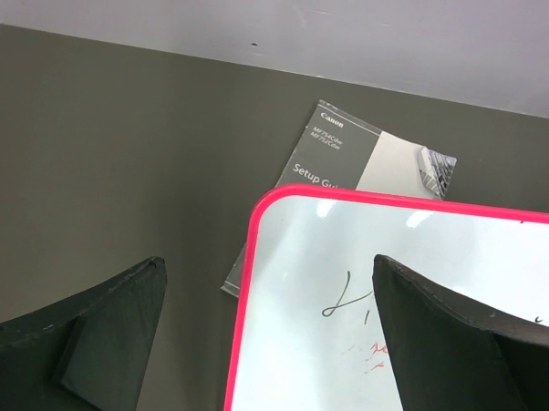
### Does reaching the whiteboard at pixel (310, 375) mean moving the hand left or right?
right

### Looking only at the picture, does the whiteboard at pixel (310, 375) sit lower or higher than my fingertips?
lower

